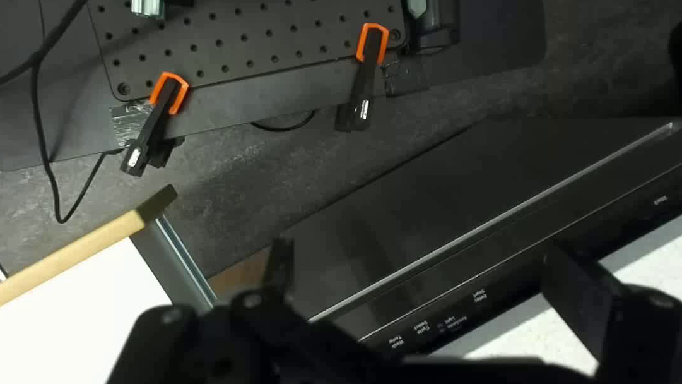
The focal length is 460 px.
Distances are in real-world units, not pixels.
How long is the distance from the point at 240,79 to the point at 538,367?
43.5cm

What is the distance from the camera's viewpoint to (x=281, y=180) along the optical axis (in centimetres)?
125.3

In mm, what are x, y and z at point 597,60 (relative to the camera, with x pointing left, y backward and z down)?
(-708, -1308, -364)

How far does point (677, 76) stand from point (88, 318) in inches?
61.90

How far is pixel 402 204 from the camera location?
83.6 centimetres

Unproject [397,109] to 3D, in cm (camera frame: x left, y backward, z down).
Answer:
(-15.3, -126.2, -22.4)

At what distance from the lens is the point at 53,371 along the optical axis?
432 millimetres

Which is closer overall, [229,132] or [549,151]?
[549,151]

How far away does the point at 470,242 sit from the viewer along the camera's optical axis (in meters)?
0.555

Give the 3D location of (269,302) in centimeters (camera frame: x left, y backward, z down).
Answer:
(1.8, -11.5, 2.8)

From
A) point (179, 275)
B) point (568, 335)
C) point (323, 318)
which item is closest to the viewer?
point (568, 335)

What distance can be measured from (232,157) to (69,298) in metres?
0.822

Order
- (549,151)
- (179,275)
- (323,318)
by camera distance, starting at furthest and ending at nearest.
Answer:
(549,151) → (323,318) → (179,275)

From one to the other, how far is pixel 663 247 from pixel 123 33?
54.1 cm

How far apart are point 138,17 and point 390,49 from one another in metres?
0.254

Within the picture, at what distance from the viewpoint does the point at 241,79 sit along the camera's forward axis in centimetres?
47.7

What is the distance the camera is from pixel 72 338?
42.9cm

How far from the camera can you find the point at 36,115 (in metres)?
0.446

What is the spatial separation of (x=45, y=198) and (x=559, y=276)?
51.48 inches

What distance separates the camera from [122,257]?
1.393 feet

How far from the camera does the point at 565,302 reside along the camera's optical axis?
14.6cm

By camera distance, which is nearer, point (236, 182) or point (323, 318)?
point (323, 318)

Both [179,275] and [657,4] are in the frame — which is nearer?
[179,275]
